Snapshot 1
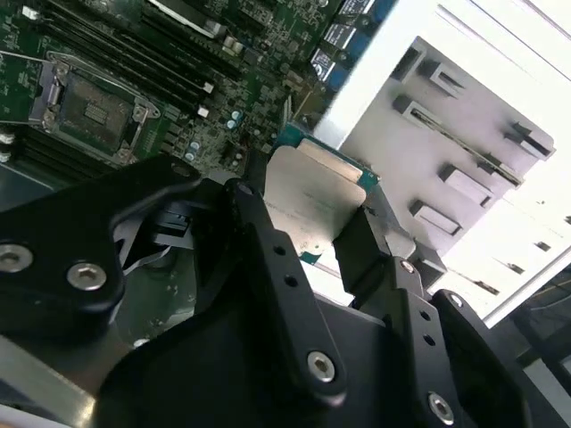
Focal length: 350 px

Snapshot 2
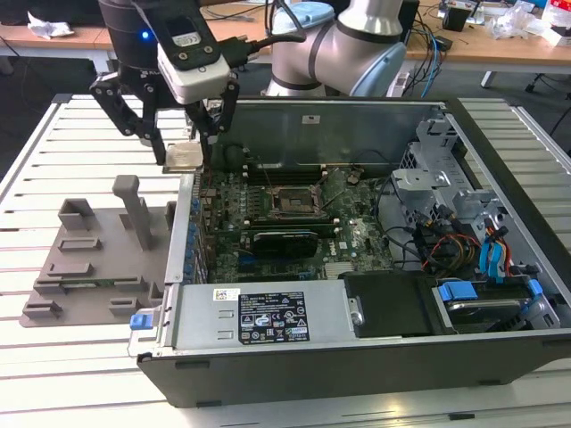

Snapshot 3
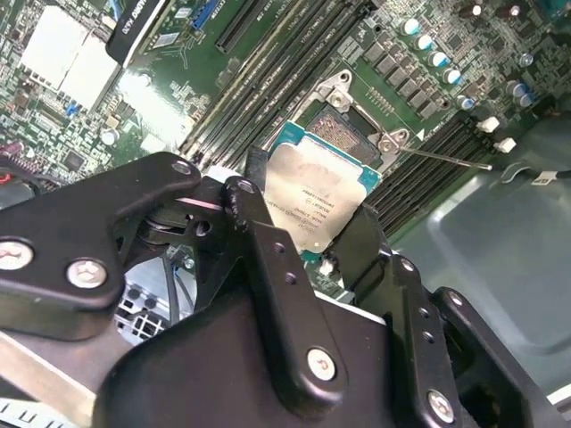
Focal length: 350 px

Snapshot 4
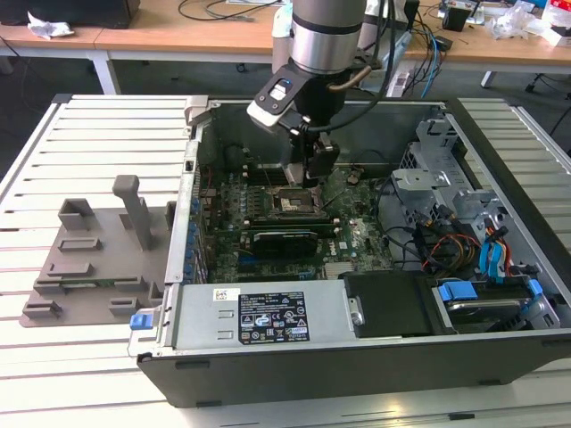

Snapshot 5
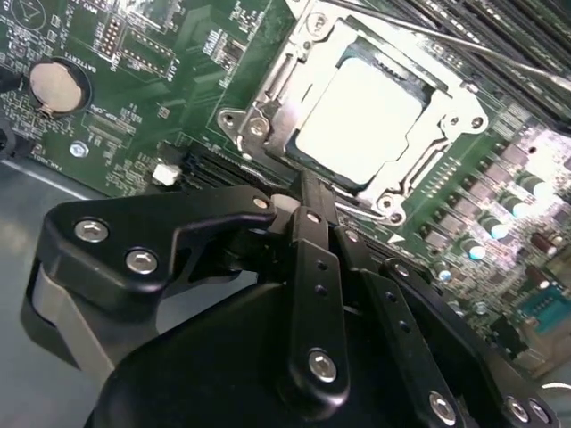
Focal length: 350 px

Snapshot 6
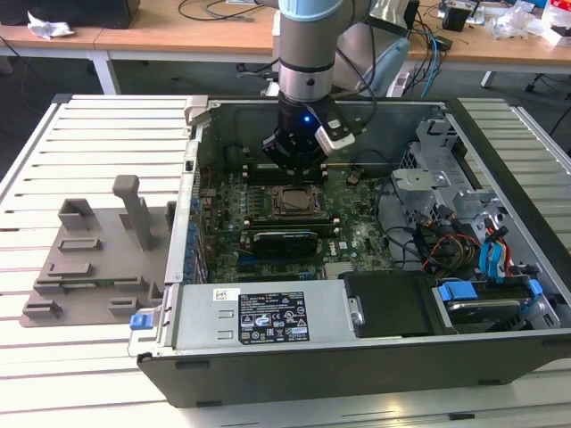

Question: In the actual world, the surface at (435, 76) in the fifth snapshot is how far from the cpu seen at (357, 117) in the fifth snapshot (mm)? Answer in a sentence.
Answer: They're about 36 millimeters apart.

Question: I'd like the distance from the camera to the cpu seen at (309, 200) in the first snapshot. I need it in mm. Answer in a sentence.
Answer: It's 146 millimeters away.

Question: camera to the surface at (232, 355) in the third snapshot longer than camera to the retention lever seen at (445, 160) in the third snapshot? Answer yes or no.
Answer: no

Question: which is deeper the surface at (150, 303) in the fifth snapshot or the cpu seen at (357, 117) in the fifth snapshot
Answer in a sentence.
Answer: The more distant is the cpu seen at (357, 117) in the fifth snapshot.

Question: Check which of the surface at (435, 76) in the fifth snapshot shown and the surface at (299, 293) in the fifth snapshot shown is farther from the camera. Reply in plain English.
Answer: Looks like the surface at (435, 76) in the fifth snapshot shown.

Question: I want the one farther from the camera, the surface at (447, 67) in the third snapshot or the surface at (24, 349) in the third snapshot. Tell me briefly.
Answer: The surface at (447, 67) in the third snapshot, by depth.

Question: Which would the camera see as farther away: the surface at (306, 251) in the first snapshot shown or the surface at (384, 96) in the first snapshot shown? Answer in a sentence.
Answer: The surface at (384, 96) in the first snapshot shown is more distant.

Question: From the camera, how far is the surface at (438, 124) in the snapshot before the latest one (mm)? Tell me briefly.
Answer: 154 millimeters or so.

